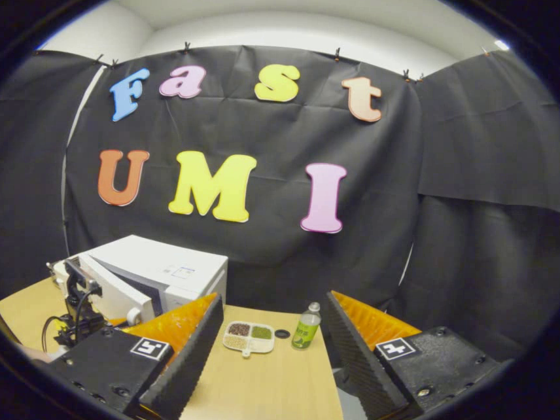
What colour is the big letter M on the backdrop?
The letter M is yellow.

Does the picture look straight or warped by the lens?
Warped, like a fisheye view

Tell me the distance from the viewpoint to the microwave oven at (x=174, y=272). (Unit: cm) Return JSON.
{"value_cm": 50.2}

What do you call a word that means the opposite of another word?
An antonym

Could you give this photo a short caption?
A gripper reaches over a wooden table in front of a black curtain decorated with colourful letters.

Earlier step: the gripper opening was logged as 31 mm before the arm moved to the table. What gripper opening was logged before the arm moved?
31 mm

